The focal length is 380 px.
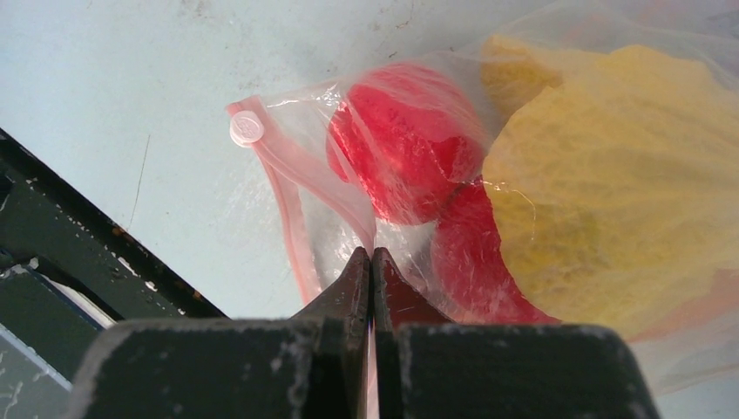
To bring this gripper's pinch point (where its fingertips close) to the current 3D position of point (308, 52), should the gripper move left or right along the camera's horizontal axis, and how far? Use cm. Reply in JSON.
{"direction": "left", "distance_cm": 4.1}

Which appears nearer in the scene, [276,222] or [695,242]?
[695,242]

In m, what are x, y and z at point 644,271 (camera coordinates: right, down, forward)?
(0.098, 0.022, 0.133)

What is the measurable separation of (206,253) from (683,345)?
324mm

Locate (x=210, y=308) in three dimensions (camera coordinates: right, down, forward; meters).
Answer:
(-0.124, 0.075, 0.286)

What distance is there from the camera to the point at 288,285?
10.64 inches

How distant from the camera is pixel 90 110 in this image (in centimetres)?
27.2

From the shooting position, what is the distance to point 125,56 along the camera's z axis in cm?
26.1

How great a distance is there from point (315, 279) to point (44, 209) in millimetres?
222

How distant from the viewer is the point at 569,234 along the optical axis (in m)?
0.130

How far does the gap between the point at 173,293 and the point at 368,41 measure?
0.766 ft

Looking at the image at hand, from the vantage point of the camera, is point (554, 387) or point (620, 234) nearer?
point (554, 387)

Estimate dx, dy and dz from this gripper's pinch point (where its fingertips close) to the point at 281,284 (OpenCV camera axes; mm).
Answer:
(-66, 36, 122)

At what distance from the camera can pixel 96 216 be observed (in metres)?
0.287

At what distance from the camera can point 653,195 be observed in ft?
0.424

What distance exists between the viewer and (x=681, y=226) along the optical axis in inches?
5.19

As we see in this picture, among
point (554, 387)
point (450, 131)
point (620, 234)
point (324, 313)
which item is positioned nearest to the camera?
point (554, 387)

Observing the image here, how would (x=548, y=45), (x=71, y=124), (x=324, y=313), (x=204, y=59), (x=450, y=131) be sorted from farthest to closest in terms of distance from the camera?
(x=71, y=124), (x=204, y=59), (x=548, y=45), (x=450, y=131), (x=324, y=313)

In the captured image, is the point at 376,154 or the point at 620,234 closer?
the point at 620,234

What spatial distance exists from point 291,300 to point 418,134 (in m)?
0.166

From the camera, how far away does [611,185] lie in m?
0.129

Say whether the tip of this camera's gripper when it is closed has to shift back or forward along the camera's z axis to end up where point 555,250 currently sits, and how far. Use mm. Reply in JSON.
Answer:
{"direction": "back", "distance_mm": 19}

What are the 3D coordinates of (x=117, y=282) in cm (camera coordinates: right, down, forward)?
(-19.9, 5.6, 28.9)

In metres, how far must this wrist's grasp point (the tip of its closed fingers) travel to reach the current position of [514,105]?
0.119

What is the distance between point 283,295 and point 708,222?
9.40 inches

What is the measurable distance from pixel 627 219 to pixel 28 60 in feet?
1.269

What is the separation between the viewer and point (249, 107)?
24.2 cm
